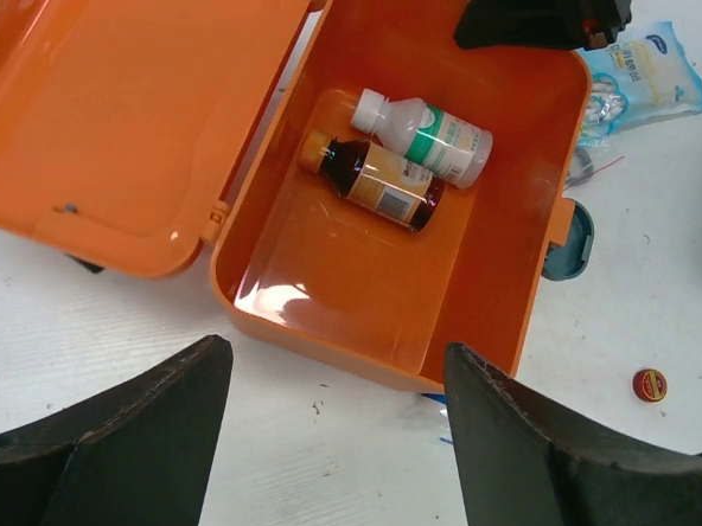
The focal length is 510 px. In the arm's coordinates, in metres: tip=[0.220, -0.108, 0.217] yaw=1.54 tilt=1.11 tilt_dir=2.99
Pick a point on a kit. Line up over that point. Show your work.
Kit: pixel (375, 297)
Going straight down, the gripper lands at: (275, 379)
Gap right in the image ≈ 0.069 m
Gap up in the image ≈ 0.059 m
Image right, in the arm's axes = (cos(yaw), sin(yaw)) = (cos(1.54), sin(1.54)) = (0.031, 1.000)
Image up, in the arm's axes = (-sin(yaw), cos(yaw)) = (-1.000, 0.031)
Move = gap right × image right + gap up × image up = 0.069 × (0.031, 1.000) + 0.059 × (-1.000, 0.031) = (-0.057, 0.071) m
Goal = tip + move = (0.220, -0.108) + (-0.057, 0.071) = (0.163, -0.037) m
Distance to move = √((-0.057)² + 0.071²) = 0.091 m
Lined up before the move (within 0.02 m)? 0.091 ≥ 0.02, so no
